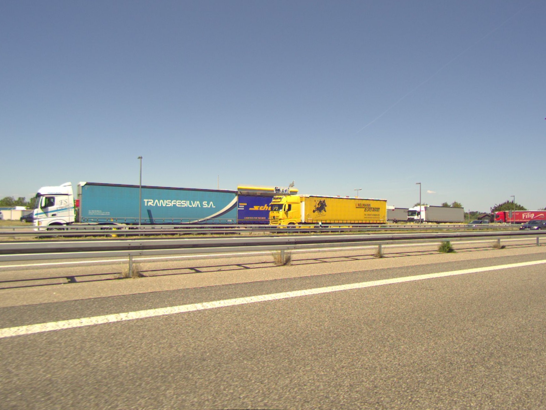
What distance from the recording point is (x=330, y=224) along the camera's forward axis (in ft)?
127

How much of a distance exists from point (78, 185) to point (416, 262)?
24356 mm

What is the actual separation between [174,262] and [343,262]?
15.2 ft

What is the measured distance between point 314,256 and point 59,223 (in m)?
19.0

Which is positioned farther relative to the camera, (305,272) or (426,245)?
(426,245)

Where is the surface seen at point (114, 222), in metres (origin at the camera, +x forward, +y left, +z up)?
(26.19, 12.70, -1.32)

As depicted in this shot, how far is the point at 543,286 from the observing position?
7198mm

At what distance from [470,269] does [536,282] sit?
1414 millimetres

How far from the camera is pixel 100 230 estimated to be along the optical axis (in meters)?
22.8

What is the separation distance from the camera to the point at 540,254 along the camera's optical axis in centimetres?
1263

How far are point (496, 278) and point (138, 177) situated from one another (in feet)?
77.1

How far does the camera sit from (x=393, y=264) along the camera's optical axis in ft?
30.5

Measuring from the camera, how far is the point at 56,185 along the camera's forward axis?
945 inches

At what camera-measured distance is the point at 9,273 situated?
273 inches

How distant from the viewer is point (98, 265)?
798 centimetres

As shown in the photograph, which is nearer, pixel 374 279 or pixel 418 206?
pixel 374 279

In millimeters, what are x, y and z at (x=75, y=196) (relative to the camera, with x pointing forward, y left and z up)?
(26479, 16124, 696)

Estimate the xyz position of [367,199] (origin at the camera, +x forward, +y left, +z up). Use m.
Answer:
(42.33, -11.65, 0.66)

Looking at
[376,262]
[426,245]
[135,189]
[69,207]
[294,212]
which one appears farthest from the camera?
[294,212]

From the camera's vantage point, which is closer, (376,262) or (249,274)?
(249,274)

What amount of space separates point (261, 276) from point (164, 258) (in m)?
3.65

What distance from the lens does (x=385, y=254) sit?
11.4m

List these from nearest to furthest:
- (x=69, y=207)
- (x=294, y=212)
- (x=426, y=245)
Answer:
(x=426, y=245) < (x=69, y=207) < (x=294, y=212)
